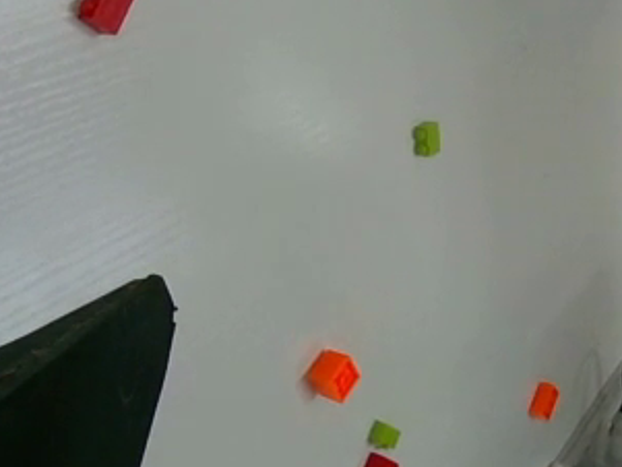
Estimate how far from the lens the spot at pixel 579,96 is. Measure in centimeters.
53.9 cm
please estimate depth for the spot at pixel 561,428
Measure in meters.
0.618 m
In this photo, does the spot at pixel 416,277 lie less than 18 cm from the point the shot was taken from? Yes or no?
no
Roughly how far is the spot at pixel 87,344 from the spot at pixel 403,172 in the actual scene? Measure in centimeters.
28.8 cm
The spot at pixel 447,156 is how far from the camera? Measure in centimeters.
42.3 cm
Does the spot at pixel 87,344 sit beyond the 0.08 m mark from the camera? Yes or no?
yes
